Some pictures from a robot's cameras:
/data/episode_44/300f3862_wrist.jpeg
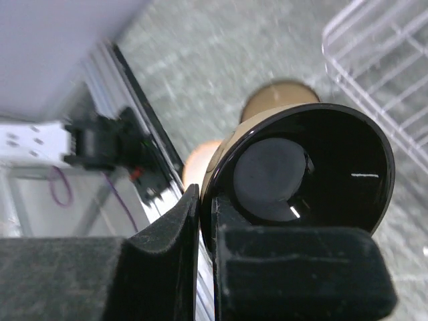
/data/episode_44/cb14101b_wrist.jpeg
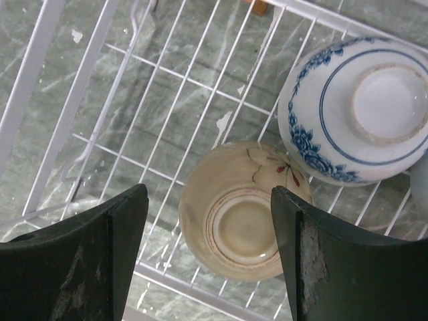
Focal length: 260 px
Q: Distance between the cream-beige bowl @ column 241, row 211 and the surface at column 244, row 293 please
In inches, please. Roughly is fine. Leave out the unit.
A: 6
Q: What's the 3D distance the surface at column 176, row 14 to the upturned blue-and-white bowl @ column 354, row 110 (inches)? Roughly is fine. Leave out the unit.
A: 8
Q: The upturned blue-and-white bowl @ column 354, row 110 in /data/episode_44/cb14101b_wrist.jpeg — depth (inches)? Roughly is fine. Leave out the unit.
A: 6
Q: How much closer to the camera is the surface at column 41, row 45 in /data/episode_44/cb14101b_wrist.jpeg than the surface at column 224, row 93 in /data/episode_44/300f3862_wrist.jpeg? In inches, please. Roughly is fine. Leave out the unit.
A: 7
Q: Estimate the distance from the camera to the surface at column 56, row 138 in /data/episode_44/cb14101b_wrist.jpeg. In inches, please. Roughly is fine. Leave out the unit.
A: 10
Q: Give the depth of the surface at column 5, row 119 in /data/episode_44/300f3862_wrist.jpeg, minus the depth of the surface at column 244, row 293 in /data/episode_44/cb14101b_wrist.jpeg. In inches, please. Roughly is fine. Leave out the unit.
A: 14
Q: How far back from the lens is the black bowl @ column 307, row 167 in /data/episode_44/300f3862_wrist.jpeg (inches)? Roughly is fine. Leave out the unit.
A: 7
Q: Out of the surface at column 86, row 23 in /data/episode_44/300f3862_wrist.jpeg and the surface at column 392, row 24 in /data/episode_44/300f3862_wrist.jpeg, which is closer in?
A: surface at column 392, row 24 in /data/episode_44/300f3862_wrist.jpeg
